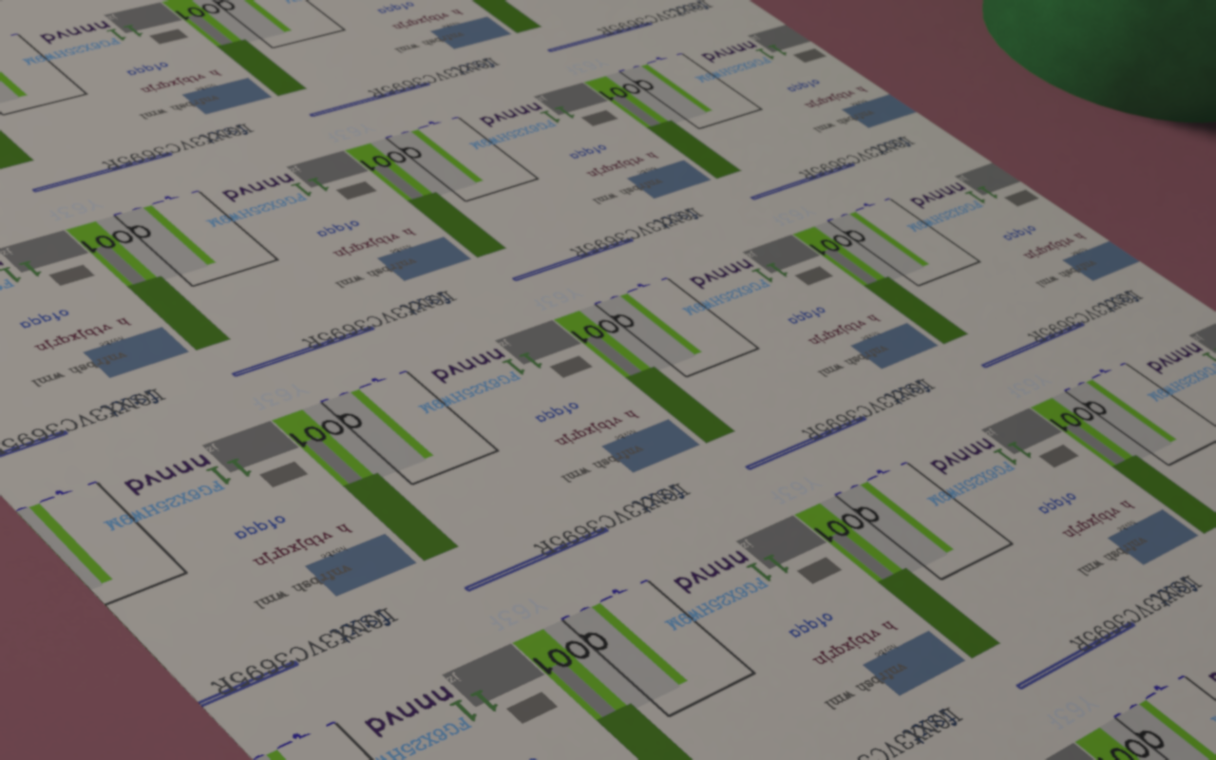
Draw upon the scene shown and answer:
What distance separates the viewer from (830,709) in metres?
0.36

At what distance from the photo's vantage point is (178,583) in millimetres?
355

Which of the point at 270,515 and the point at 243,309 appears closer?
the point at 270,515

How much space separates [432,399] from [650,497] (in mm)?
37

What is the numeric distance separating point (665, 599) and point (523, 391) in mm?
50

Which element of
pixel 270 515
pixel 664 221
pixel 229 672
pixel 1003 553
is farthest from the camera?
pixel 664 221

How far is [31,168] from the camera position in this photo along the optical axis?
0.43m

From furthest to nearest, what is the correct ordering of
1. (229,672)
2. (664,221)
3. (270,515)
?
(664,221) → (270,515) → (229,672)

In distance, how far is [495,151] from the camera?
0.46 m

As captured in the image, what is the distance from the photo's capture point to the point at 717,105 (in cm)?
48.9

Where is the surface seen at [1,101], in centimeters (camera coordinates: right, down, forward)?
(-10.3, -4.7, 44.5)

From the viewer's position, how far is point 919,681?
0.37 meters

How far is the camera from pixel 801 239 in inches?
17.96

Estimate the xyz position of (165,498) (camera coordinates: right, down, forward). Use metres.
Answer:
(-0.062, 0.017, 0.369)

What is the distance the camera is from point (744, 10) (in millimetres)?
522

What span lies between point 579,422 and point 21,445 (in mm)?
84

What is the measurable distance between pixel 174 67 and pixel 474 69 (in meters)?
0.06

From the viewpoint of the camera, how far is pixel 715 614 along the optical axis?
1.216 feet

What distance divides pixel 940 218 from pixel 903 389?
0.06m

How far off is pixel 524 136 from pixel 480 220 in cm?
3.1

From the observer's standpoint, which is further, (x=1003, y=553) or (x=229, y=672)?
(x=1003, y=553)

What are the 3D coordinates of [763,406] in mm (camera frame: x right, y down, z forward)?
(25, 4, 414)
